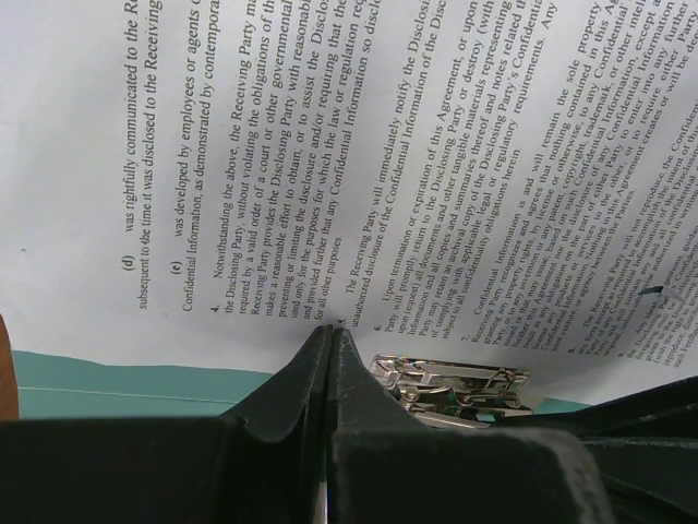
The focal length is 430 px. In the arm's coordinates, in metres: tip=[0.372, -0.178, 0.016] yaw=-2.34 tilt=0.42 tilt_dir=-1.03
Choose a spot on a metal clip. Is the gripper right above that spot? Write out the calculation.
Metal clip: at (454, 395)
Spot straight below the gripper: (332, 334)
Offset right in the image ~ 0.050 m
Offset up in the image ~ -0.037 m
Image right, in the arm's axes = (cos(yaw), sin(yaw)) = (cos(-2.34), sin(-2.34)) = (-0.696, -0.718)
Image up, in the arm's axes = (-sin(yaw), cos(yaw)) = (0.718, -0.696)
Move = offset right * image right + offset up * image up = 0.050 * (-0.696, -0.718) + (-0.037) * (0.718, -0.696) = (-0.061, -0.010) m
New position = tip + move = (0.372, -0.178) + (-0.061, -0.010) = (0.311, -0.188) m
Distance to move = sqrt((-0.061)**2 + (-0.010)**2) = 0.062 m
Lined up (within 0.02 m)? 0.062 >= 0.02, so no
